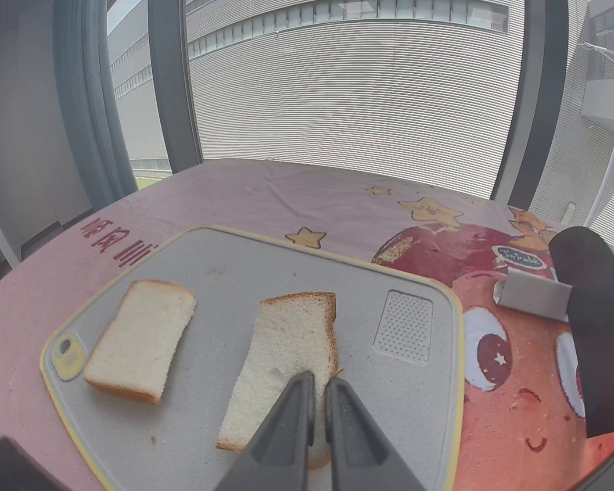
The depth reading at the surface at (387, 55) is 0.60 metres.
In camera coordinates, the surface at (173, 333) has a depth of 0.11 metres.
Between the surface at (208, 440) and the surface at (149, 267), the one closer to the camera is the surface at (208, 440).
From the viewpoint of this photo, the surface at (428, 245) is 0.20 metres away.
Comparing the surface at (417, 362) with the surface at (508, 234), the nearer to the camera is the surface at (417, 362).
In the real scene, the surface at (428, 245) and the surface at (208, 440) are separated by 0.22 metres, point to point.
